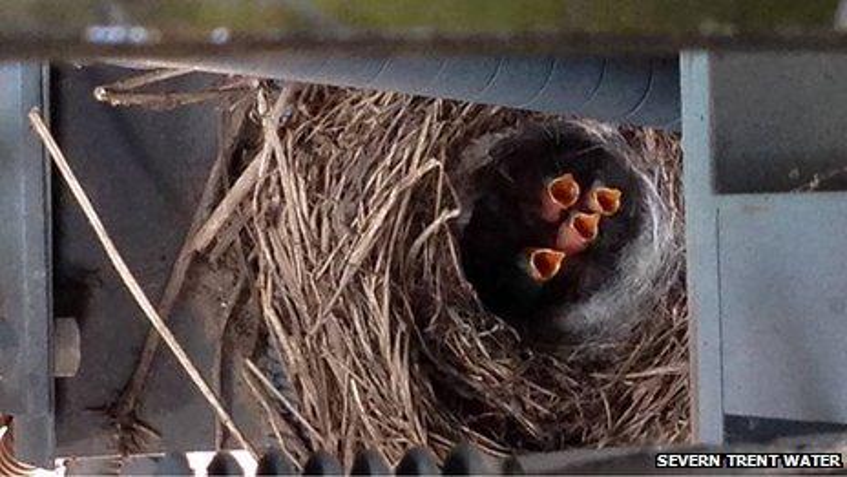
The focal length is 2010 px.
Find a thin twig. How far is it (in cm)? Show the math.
Location: (132, 280)
Endpoints: (30, 112), (256, 455)
Apparent size = sqrt((256 - 30)^2 + (455 - 112)^2) = 411 px
Actual size ≈ 13.5 cm
Distance = focal length * actual size / apparent size = 2010 * 13.5 / 411 = 66.0 cm
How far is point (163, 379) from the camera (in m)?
0.679
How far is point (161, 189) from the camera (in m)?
0.681
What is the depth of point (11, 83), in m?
0.652
